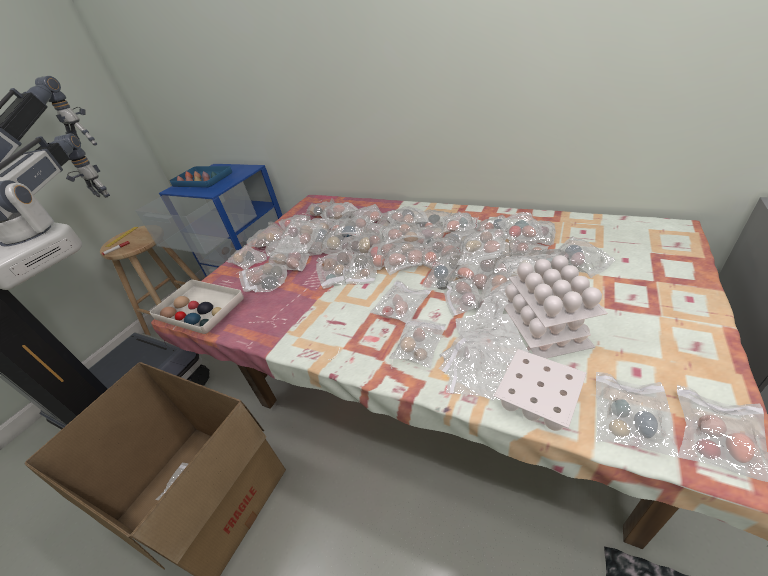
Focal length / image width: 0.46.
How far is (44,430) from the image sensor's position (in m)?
1.905

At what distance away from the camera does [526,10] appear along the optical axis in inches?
44.77

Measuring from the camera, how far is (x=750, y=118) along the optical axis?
1.079 meters

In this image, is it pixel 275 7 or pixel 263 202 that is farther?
pixel 263 202

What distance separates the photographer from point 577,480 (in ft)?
4.466

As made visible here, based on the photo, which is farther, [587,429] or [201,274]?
[201,274]

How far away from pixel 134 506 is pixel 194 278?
1.226 meters

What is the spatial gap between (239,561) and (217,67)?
81.77 inches

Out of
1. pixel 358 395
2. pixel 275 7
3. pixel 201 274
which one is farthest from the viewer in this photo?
pixel 201 274

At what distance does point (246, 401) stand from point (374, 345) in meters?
1.147

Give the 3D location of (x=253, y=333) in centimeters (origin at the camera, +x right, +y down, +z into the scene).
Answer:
(-40.7, 14.2, 114.3)

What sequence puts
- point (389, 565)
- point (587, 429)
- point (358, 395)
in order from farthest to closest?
1. point (389, 565)
2. point (358, 395)
3. point (587, 429)

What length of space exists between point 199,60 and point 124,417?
1.626 m

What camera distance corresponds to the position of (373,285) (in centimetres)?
124.5

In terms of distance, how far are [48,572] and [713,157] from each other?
9.047 feet

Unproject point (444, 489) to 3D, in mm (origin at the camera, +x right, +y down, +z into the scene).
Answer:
(232, 771, 1404)

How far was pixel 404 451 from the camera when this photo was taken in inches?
60.71

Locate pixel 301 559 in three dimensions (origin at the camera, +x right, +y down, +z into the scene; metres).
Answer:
(-0.291, 0.957, 1.293)

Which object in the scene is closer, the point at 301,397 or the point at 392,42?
the point at 392,42

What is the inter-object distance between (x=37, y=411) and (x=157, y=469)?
935 millimetres

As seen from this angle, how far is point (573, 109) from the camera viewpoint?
1.246 m

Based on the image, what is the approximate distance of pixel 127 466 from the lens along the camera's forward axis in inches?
58.60

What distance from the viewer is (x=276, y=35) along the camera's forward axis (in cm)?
151.3
